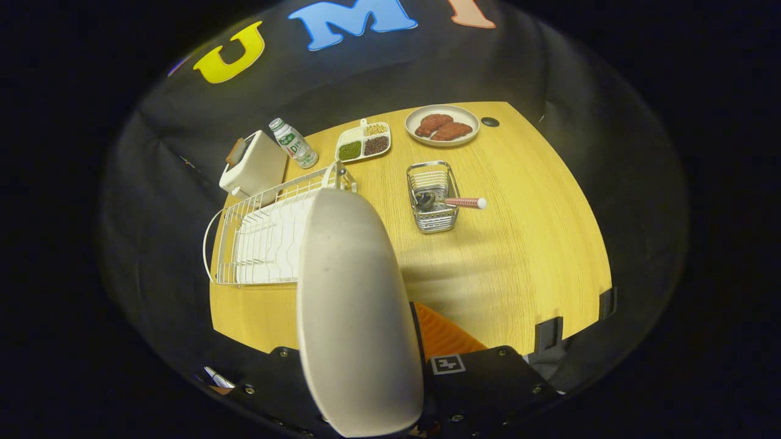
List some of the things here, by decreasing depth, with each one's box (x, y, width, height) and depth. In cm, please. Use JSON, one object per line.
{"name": "white divided dish", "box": [334, 118, 58, 45], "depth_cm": 51.0}
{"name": "white plate", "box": [405, 104, 75, 43], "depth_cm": 48.2}
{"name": "fried chicken piece", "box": [415, 113, 38, 24], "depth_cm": 45.6}
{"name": "white dish rack", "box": [203, 160, 154, 125], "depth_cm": 43.7}
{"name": "fried chicken piece", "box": [431, 122, 42, 19], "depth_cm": 43.3}
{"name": "white toaster", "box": [219, 130, 69, 75], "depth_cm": 41.3}
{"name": "white green bottle", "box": [269, 118, 50, 51], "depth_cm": 39.8}
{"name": "red-handled utensil", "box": [416, 192, 72, 18], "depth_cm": 35.1}
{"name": "metal wire basket", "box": [407, 160, 53, 74], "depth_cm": 34.4}

